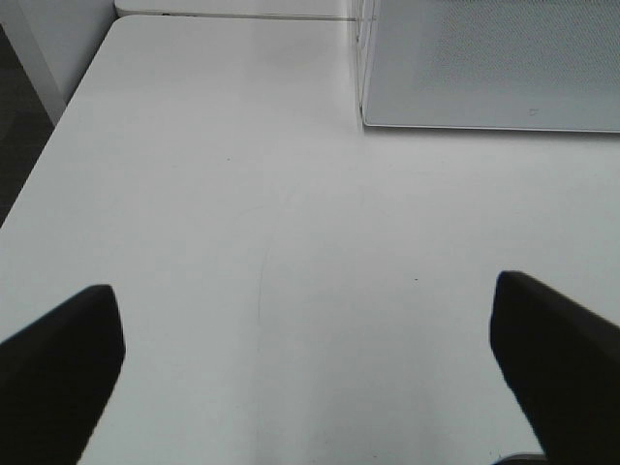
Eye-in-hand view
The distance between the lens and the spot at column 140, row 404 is three hundred fifty-eight millimetres.
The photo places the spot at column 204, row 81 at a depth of six hundred fourteen millimetres.
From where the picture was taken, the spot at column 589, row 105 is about five hundred one millimetres away.
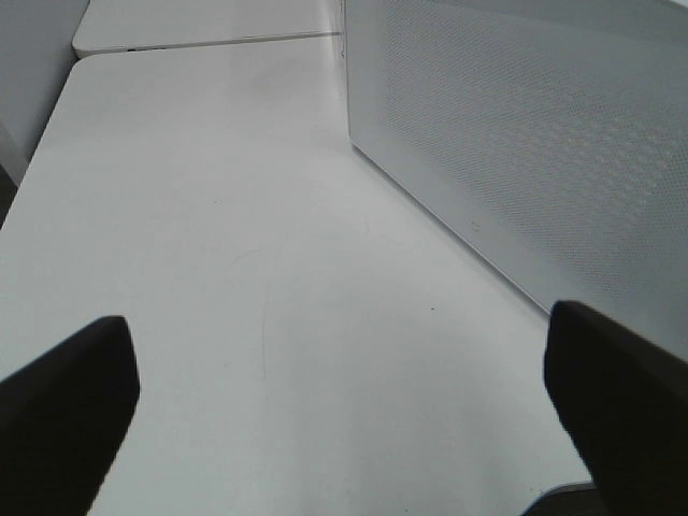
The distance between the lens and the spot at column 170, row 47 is seven hundred nineteen millimetres.
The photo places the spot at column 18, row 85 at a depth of five hundred ninety-two millimetres.
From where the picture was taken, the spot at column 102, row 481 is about one hundred seven millimetres away.
